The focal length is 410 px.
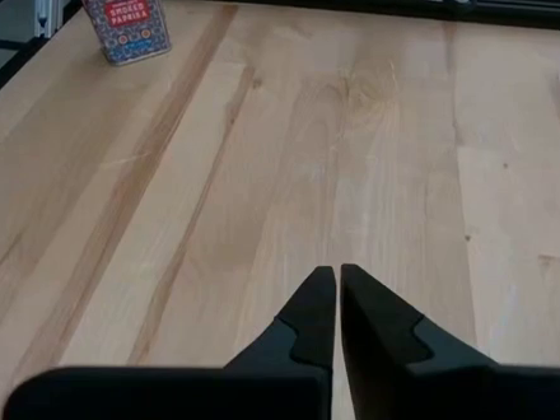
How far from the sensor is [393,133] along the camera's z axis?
346 millimetres

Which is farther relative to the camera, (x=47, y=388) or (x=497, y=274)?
(x=497, y=274)

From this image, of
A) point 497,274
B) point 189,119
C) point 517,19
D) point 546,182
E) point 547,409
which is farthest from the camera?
point 517,19

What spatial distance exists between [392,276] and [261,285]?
0.084m

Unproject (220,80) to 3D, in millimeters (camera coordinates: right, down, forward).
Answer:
(-56, -124, 397)

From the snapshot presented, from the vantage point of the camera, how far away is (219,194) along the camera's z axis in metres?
0.309

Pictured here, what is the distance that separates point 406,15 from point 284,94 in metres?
0.203

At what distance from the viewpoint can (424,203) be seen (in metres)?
0.299

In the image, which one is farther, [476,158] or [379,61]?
[379,61]

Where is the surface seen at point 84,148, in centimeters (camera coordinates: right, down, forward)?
(-16.0, -5.1, 34.4)

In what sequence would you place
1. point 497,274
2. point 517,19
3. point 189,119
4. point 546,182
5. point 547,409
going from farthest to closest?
1. point 517,19
2. point 189,119
3. point 546,182
4. point 497,274
5. point 547,409

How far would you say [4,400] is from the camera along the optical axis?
0.733 feet

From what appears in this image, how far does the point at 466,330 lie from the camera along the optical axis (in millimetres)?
239

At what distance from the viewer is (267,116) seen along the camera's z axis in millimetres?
363

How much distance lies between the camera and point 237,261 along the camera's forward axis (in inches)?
10.73

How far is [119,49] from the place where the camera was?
1.350 feet

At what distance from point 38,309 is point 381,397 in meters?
0.250

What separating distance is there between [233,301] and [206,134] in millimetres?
157

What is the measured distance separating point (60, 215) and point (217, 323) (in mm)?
145

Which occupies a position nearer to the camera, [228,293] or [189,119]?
[228,293]

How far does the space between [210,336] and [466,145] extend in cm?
25.0

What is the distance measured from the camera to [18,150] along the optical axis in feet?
1.126

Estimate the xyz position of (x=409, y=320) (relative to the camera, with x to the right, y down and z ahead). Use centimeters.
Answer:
(2.3, 2.0, 7.2)
